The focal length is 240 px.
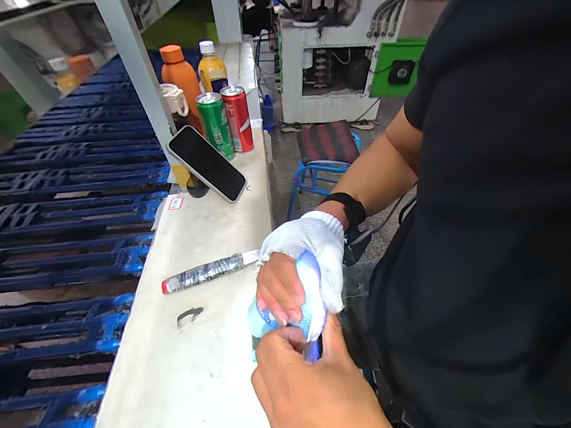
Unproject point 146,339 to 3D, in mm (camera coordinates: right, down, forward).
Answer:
(-187, 170, 325)

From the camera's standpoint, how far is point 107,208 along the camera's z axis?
59.2 centimetres

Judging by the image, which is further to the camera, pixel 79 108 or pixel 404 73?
pixel 404 73

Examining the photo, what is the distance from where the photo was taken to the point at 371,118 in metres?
1.97

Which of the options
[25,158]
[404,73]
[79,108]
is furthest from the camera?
[404,73]

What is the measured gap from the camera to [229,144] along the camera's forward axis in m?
0.56

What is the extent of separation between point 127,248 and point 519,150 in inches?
24.06

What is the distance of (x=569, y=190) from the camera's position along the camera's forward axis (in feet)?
0.47

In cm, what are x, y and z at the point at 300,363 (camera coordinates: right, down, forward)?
(1.2, 12.6, 20.3)

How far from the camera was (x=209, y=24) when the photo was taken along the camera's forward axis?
1520 millimetres

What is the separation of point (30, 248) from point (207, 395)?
527mm

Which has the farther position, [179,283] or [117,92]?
[117,92]

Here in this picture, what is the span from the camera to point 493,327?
18.8 centimetres

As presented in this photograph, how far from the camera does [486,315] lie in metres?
0.19

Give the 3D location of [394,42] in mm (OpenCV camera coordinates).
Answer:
(710, -1124, 1574)

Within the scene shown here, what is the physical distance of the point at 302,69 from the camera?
1745 mm

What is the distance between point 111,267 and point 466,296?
57.5cm

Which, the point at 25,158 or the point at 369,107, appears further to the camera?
the point at 369,107

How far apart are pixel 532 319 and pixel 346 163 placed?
842 mm

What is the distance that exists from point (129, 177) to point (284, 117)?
1.45 meters

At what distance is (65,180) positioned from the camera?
66.9cm

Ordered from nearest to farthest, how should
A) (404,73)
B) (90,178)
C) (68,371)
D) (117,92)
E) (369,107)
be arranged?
1. (68,371)
2. (90,178)
3. (117,92)
4. (404,73)
5. (369,107)

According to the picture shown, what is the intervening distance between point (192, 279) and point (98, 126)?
0.83 m
